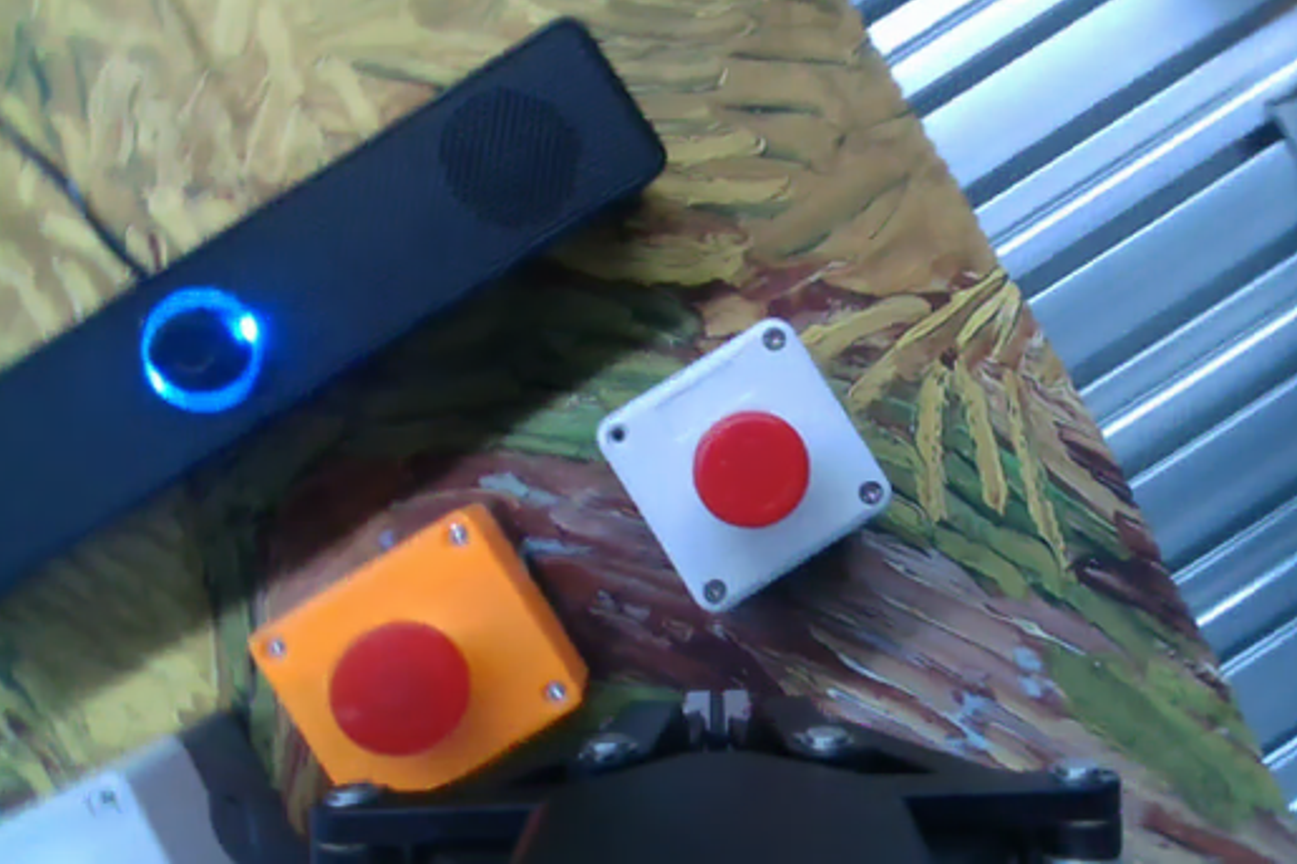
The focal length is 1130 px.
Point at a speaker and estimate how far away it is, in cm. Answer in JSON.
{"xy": [525, 149], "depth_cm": 35.5}
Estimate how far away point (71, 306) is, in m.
0.399
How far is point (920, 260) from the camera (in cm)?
42.1
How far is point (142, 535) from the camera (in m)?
0.399
